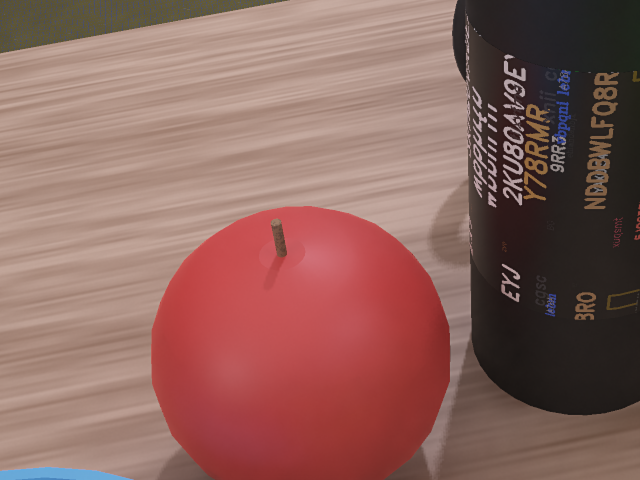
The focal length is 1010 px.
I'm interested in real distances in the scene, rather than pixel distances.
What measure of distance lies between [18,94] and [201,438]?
25.3 centimetres

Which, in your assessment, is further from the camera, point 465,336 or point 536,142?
point 465,336

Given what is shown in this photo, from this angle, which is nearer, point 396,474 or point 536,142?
point 536,142

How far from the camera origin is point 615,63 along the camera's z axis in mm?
206

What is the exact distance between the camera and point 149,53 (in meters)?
0.455

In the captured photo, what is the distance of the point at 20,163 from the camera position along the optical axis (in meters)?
0.404

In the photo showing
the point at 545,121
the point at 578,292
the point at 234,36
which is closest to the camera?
the point at 545,121

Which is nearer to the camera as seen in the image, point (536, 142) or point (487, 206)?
point (536, 142)

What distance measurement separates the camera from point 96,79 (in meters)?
0.444

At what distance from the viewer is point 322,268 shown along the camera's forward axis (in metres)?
0.238

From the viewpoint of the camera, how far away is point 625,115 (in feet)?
0.703

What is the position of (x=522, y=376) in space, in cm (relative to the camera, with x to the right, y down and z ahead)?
(5.7, 3.8, 28.3)

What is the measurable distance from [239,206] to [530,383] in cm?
13.5

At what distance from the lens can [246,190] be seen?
1.231 ft

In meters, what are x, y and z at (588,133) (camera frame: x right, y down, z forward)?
(0.058, -0.023, 0.218)

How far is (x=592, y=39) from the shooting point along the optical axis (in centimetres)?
20.3

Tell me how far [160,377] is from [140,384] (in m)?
0.068

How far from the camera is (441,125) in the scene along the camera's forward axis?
39.1 centimetres

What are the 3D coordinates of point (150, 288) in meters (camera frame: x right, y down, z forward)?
(-0.058, 0.016, 0.343)

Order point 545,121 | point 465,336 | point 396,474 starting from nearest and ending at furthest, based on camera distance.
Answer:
point 545,121 → point 396,474 → point 465,336

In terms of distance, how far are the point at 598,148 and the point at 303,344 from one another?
0.078m

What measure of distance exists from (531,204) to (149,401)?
5.32 inches

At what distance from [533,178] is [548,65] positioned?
32 mm
